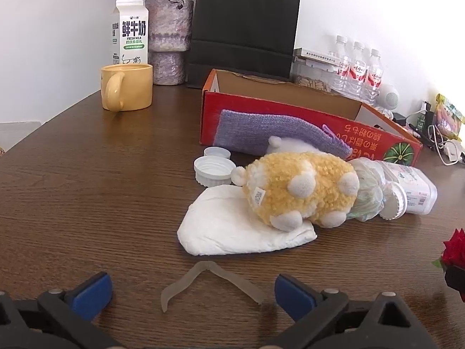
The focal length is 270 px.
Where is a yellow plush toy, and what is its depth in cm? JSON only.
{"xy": [299, 190], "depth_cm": 16.8}
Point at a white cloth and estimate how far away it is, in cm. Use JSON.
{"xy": [231, 230], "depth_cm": 18.4}
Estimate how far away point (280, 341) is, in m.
0.064
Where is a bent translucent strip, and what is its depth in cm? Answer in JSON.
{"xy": [202, 266], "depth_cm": 17.5}
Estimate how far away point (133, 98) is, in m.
0.421
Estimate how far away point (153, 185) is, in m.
0.250
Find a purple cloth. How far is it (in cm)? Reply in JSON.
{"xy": [278, 134], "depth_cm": 24.7}
